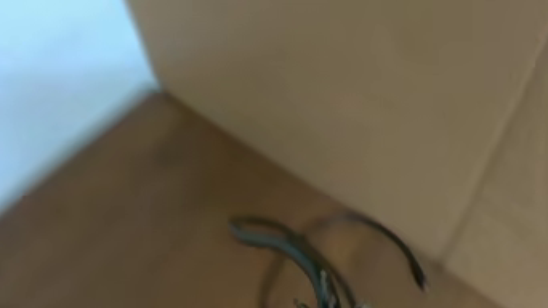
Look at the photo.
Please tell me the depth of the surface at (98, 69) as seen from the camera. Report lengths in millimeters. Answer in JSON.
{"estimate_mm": 594}

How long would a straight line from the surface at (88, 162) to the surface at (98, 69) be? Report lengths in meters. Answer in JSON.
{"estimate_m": 0.115}

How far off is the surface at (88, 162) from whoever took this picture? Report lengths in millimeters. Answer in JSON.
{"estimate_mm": 640}

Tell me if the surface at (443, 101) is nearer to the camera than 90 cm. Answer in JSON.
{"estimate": true}

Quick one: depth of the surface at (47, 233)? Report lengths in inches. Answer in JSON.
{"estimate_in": 23.0}

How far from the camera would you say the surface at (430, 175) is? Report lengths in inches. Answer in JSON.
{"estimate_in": 17.2}

